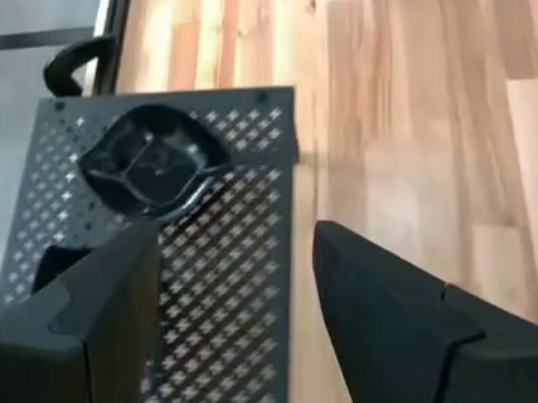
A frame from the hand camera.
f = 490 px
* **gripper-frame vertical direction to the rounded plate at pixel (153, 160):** down
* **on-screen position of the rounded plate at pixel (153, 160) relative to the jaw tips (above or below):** above
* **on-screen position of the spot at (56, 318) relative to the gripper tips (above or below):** below
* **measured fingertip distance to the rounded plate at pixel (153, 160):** 23.6 cm
